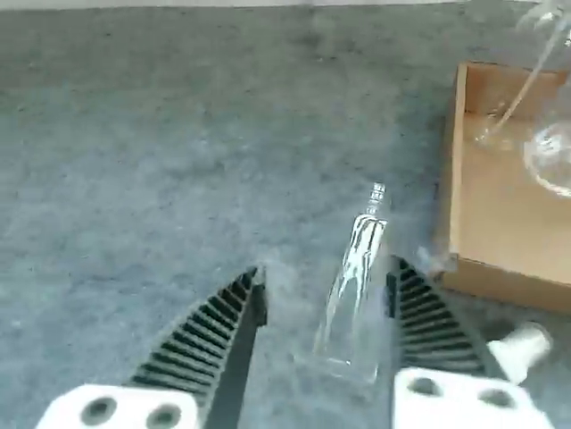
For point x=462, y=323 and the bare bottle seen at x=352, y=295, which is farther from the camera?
the bare bottle seen at x=352, y=295
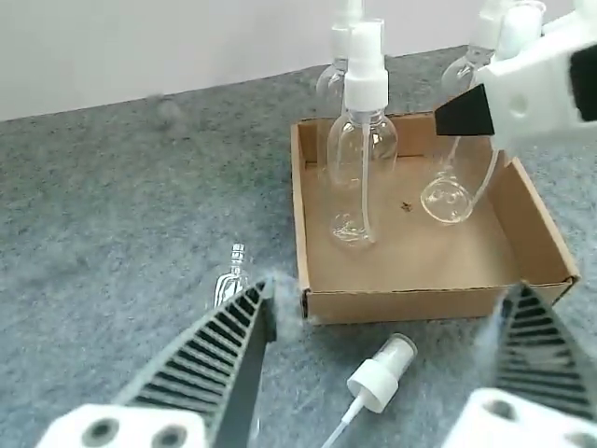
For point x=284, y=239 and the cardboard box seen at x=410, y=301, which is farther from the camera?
point x=284, y=239
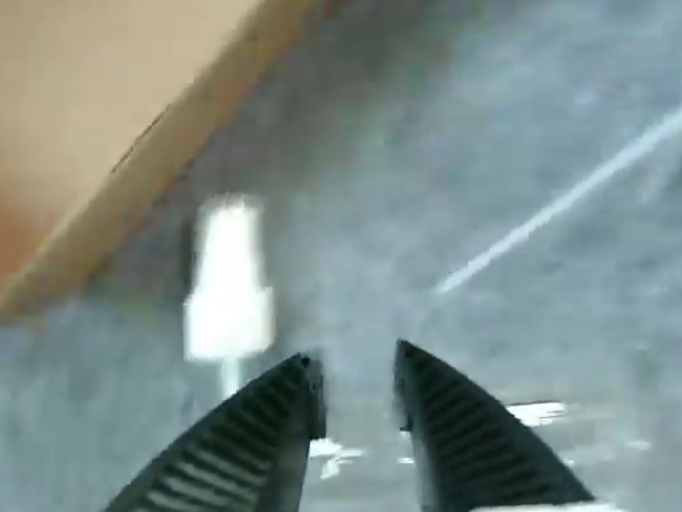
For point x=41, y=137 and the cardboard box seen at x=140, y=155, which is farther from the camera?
point x=41, y=137
